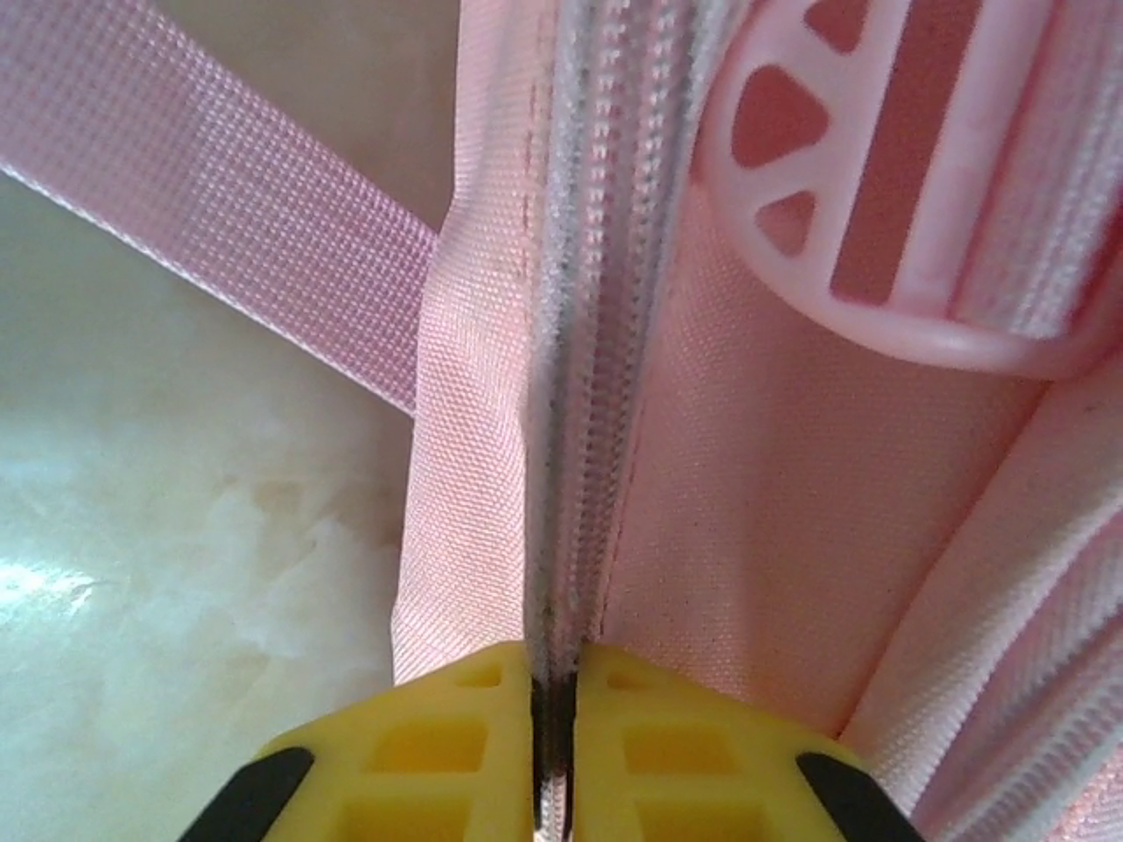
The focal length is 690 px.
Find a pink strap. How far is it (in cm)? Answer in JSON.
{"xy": [127, 127], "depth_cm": 8.3}
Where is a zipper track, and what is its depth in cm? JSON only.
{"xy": [634, 62], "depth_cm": 5.6}
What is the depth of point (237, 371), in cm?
10.8
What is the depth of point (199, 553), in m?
0.116
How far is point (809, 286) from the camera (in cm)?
8.5
